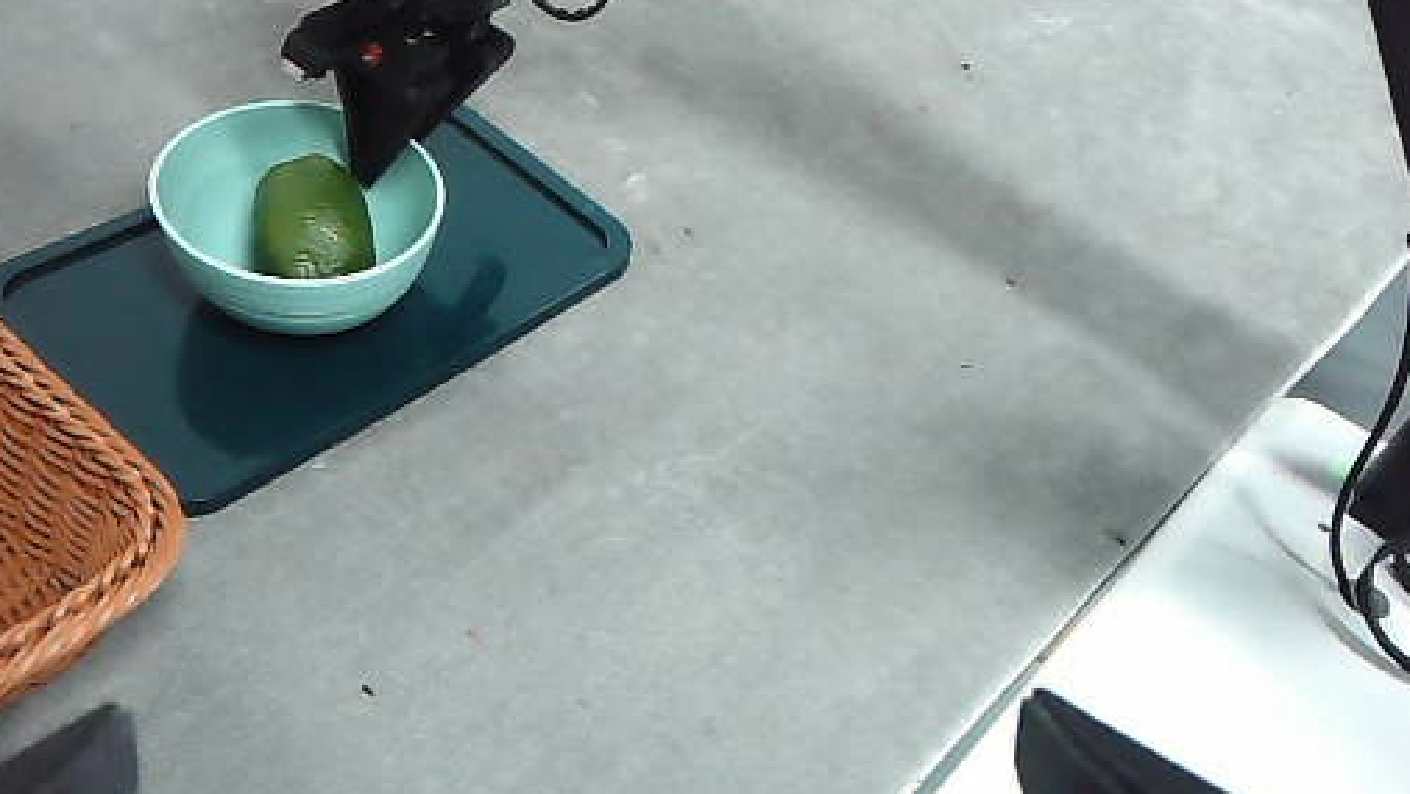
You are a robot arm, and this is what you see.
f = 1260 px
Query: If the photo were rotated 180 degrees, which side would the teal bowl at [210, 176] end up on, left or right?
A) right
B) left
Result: A)
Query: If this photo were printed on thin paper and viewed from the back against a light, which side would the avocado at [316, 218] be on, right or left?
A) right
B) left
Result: A)
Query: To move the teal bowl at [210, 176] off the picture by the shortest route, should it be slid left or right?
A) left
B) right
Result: A)
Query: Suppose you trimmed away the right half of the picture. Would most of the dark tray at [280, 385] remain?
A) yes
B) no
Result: A)
